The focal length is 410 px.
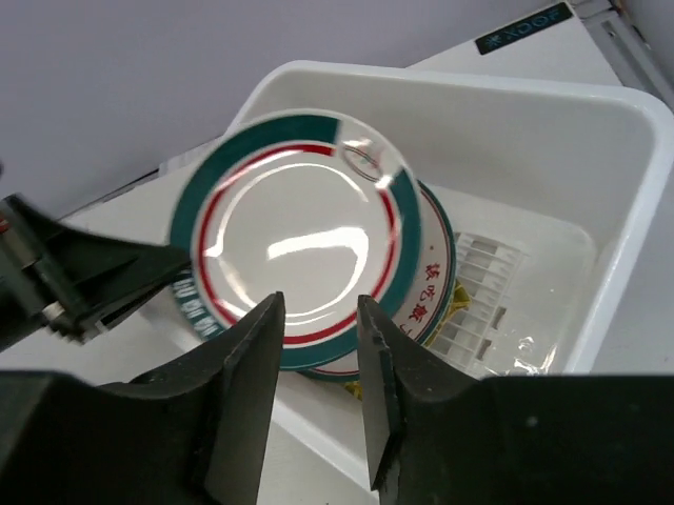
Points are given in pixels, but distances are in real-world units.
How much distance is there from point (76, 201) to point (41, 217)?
61.7 cm

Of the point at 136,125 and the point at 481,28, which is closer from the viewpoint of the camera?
the point at 481,28

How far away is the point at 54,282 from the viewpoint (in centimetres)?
25.9

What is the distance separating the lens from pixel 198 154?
2.310ft

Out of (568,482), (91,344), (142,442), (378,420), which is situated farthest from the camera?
(91,344)

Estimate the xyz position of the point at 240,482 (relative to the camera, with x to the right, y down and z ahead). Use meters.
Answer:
(-0.022, 0.051, 0.092)

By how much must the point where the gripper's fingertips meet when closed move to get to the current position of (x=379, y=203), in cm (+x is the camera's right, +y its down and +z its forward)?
(3.4, -5.3, 12.5)

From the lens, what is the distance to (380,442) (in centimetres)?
9.1

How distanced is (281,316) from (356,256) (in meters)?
0.126

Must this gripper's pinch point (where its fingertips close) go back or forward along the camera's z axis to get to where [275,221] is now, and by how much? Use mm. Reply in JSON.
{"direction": "forward", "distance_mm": 150}

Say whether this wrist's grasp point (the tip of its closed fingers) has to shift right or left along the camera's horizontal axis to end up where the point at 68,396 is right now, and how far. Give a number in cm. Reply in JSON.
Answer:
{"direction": "left", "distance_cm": 1.9}

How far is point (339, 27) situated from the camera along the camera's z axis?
21.77 inches

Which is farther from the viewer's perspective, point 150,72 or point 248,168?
point 150,72

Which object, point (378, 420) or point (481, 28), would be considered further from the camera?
point (481, 28)

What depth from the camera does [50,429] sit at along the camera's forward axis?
0.037 metres

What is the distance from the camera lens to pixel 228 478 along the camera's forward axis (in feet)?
0.271

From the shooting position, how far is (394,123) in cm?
38.4

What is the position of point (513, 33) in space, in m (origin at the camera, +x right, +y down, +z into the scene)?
(0.222, -0.285, 0.515)

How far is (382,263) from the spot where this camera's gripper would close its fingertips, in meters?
0.120

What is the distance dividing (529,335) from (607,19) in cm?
39.2

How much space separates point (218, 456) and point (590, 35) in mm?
586

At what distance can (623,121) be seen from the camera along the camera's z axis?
0.247 metres

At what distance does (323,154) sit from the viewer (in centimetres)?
29.1

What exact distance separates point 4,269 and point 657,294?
0.478 meters

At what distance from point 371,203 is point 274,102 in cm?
19.8

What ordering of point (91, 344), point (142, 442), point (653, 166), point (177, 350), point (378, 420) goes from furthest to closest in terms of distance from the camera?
point (91, 344), point (177, 350), point (653, 166), point (378, 420), point (142, 442)

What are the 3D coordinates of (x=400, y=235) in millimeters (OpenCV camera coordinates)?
(40, -15, 261)
